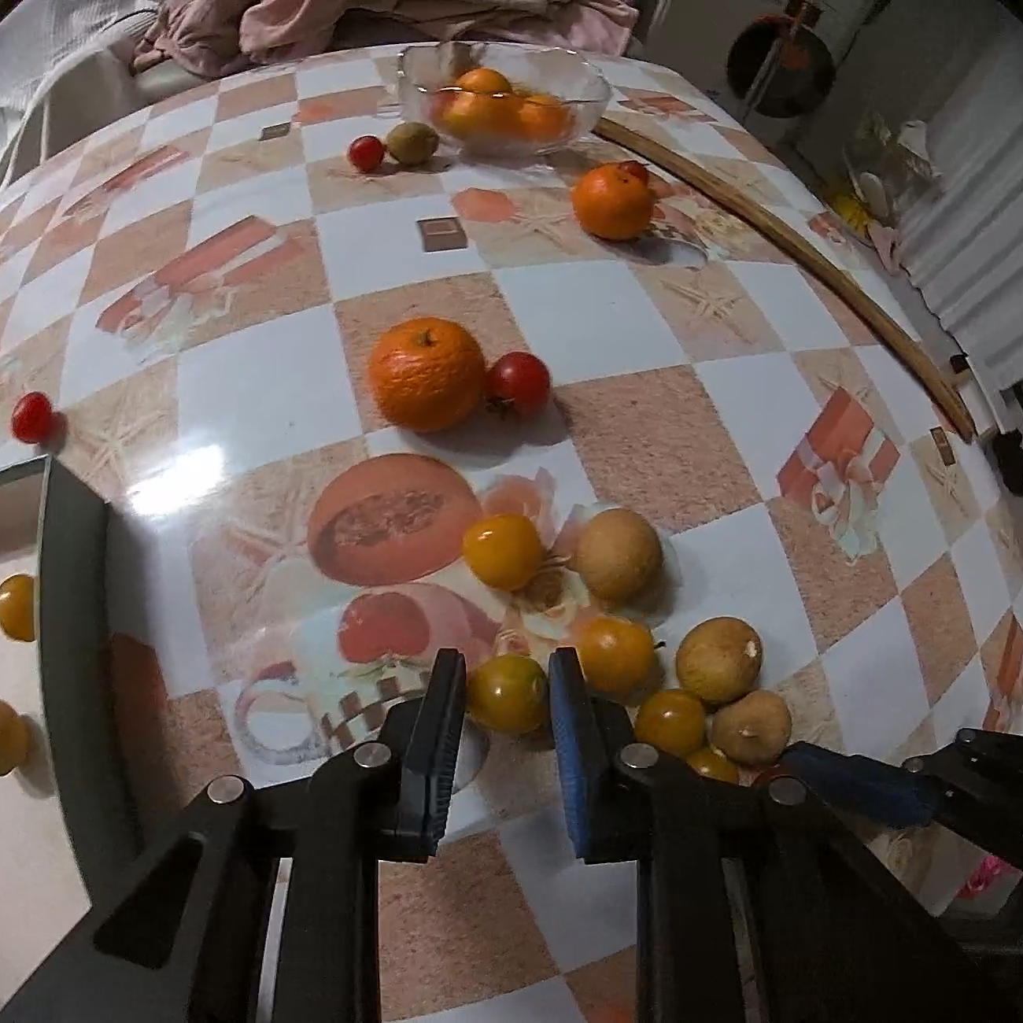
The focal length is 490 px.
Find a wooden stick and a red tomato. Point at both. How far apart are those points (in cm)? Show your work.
Wooden stick: at (803, 252), depth ≈ 21.7 cm
Red tomato: at (519, 382), depth ≈ 14.4 cm
Offset in the image plane ≈ 21.6 cm
Depth offset = 21.7 − 14.4 = 7.3 cm
Distance = √(offset in the image plane² + depth offset²) = √(21.6² + 7.3²) = 22.8 cm
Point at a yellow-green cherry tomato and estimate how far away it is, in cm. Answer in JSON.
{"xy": [507, 693], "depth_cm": 11.4}
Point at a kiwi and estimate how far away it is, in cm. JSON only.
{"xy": [413, 144], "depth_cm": 18.3}
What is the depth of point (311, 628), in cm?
13.0
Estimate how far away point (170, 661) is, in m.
0.119
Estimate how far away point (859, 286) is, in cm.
23.5
